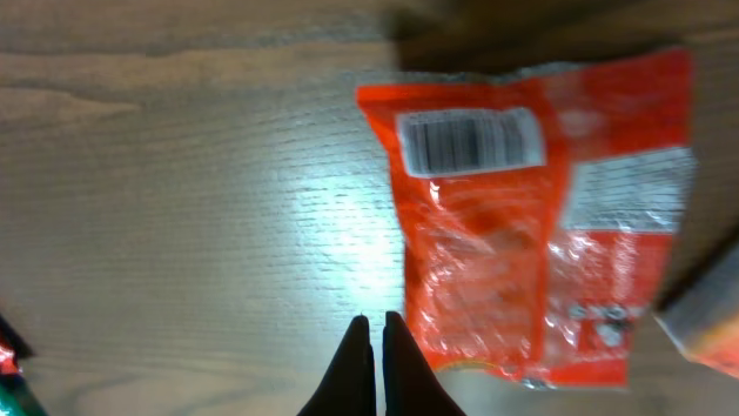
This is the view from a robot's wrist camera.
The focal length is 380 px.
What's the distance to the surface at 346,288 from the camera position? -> 201 mm
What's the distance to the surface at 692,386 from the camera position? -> 199 mm
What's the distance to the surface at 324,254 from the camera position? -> 193 mm
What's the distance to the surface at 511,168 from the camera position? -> 122 mm
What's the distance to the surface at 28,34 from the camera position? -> 161 mm
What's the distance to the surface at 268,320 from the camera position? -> 219 mm
